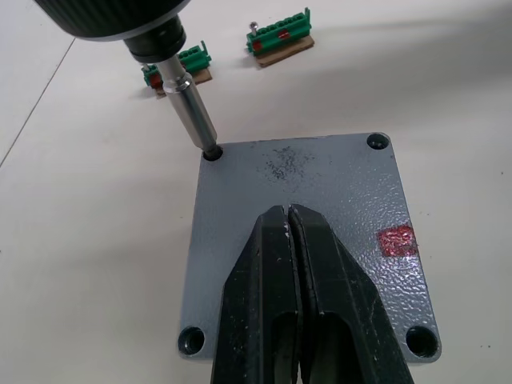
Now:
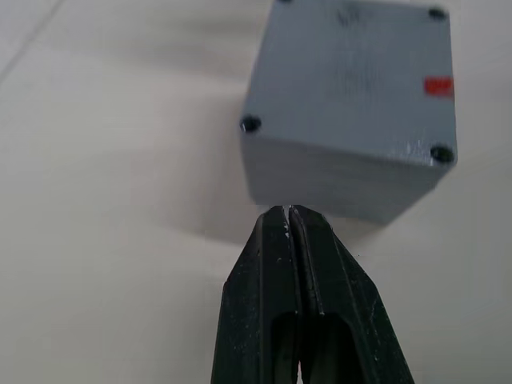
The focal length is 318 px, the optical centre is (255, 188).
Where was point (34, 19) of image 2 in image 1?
out of view
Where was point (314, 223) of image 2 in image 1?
on the gripper
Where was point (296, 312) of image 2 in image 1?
on the gripper
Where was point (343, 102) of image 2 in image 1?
hidden
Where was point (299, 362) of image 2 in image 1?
on the gripper
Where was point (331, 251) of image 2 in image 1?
on the gripper
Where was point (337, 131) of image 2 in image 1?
hidden
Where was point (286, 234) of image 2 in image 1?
on the gripper
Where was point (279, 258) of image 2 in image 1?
on the gripper
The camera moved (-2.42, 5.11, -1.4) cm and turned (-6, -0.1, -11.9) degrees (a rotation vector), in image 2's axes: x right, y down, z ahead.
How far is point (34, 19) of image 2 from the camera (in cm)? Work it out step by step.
In image 1: out of view, so can't triangulate
Depth ≈ 22.4 cm
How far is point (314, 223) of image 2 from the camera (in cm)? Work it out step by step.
In image 1: it moves with the camera, so can't triangulate
Depth ≈ 7.6 cm
